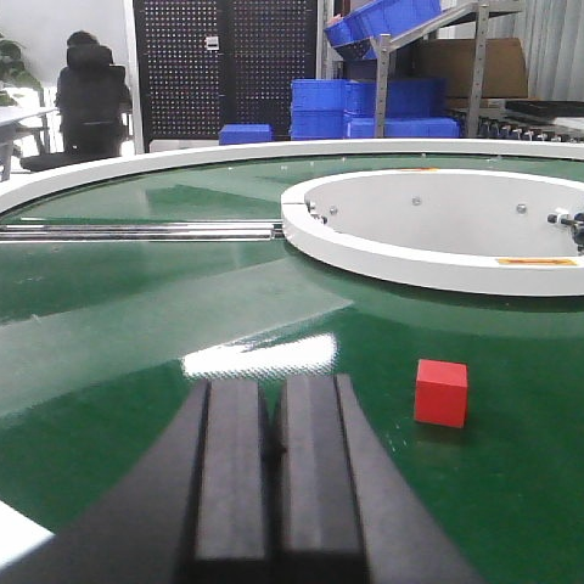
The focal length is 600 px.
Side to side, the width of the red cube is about four centimetres.
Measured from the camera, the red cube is forty-four centimetres away.
